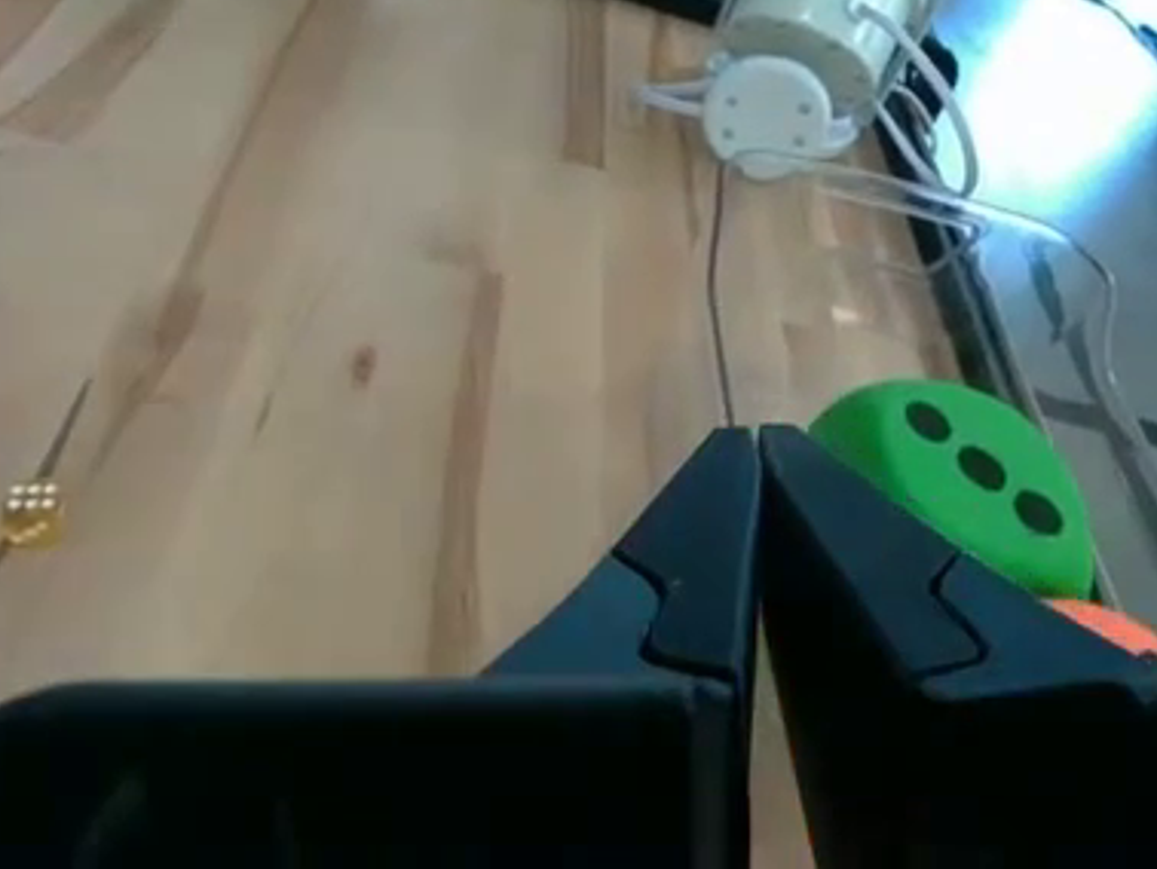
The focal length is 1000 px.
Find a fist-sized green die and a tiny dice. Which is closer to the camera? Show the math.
Fist-sized green die: pixel (947, 451), depth ≈ 31.5 cm
Tiny dice: pixel (29, 521), depth ≈ 27.7 cm
Depths: 27.7 < 31.5
Closer to the camera: tiny dice
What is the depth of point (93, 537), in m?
0.287
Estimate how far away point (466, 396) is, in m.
0.374
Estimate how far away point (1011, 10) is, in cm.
368.1
